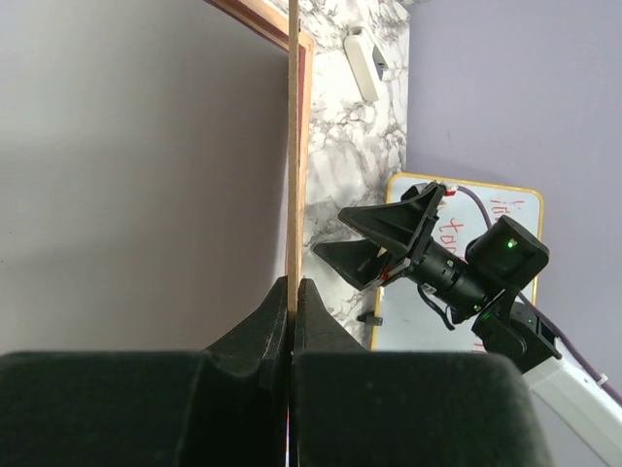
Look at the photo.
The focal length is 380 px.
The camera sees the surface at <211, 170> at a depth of 33.7 cm.
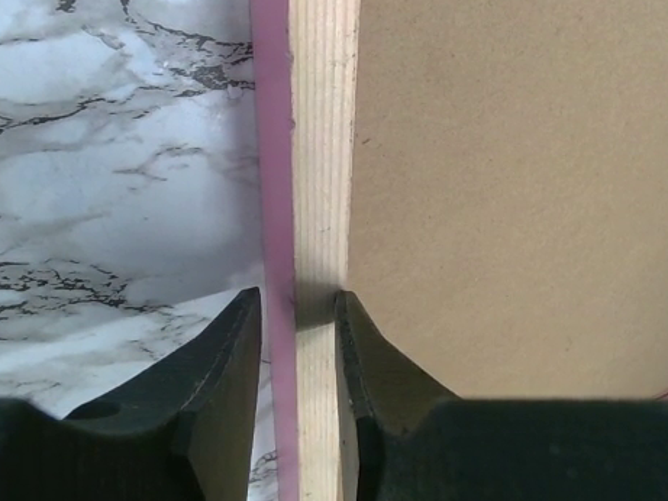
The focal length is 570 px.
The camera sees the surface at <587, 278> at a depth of 23.6 cm.
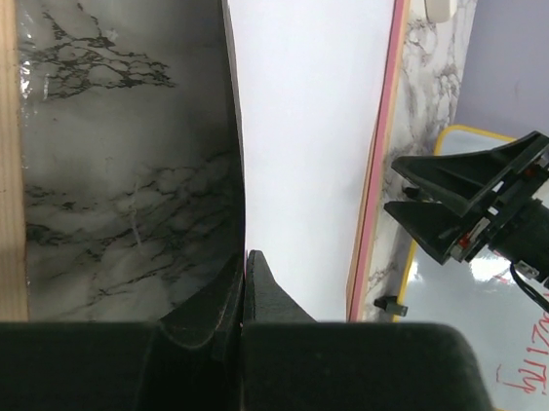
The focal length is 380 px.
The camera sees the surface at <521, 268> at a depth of 33.9 cm.
